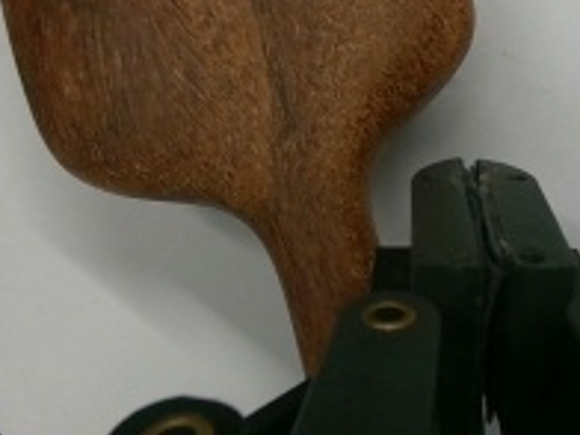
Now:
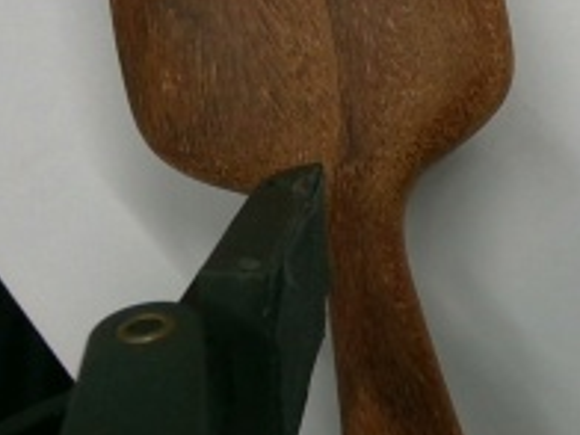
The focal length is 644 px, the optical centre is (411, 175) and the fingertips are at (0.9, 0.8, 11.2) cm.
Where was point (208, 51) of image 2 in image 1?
[110, 40]
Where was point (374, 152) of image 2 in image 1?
[316, 121]
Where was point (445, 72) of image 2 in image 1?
[389, 19]
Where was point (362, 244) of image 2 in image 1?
[317, 234]
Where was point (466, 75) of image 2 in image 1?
[415, 20]
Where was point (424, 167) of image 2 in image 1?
[384, 132]
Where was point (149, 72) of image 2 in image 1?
[49, 78]
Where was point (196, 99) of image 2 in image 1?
[102, 96]
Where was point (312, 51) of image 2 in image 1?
[227, 18]
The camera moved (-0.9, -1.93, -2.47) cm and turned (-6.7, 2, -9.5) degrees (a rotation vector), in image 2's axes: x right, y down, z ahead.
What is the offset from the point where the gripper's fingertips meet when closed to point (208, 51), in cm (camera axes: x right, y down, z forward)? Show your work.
Same point in image 1: (110, 40)
Lens distortion: small
Without the rotation = (110, 40) rotated by (6.7, -2, 9.5) degrees = (105, -97)
Shift in y = -97 - 51 = -148 px
Pixels from centre = -97 - 175 = -272 px
Depth = (focal length * move down - pixels from centre * move ahead) / shift = (644 * (-1.93) - (-272) * (-2.47)) / (-148) = (-1242.92 - 671.84) / (-148) = -1914.76 / (-148) = 12.9 cm
Right of the camera = (x - centre x) * depth / focal length = (208 - 411) * 12.9 / 644 = -4.1 cm
Down from the camera = (y - centre y) * depth / focal length = (51 - 175) * 12.9 / 644 = -2.5 cm
Offset = (right, down, depth) - fingertips = (-4.1, -2.5, 12.9) - (0.9, 0.8, 11.2) = (-5.0, -3.3, 1.7) cm
Would closing now pinch that exact spot? no
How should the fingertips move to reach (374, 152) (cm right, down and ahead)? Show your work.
Same point in image 1: (316, 121)
Lens distortion: small
Without the rotation = (316, 121) rotated by (6.7, -2, 9.5) degrees = (308, 27)
Shift in y = 27 - 152 = -125 px
Pixels from centre = 27 - 175 = -148 px
Depth = (focal length * move down - pixels from centre * move ahead) / shift = (644 * (-1.93) - (-148) * (-2.47)) / (-125) = (-1242.92 - 365.56) / (-125) = -1608.48 / (-125) = 12.9 cm
Right of the camera = (x - centre x) * depth / focal length = (374 - 411) * 12.9 / 644 = -0.7 cm
Down from the camera = (y - centre y) * depth / focal length = (152 - 175) * 12.9 / 644 = -0.5 cm
Offset = (right, down, depth) - fingertips = (-0.7, -0.5, 12.9) - (0.9, 0.8, 11.2) = (-1.6, -1.3, 1.7) cm
Would closing now pinch that exact spot? no
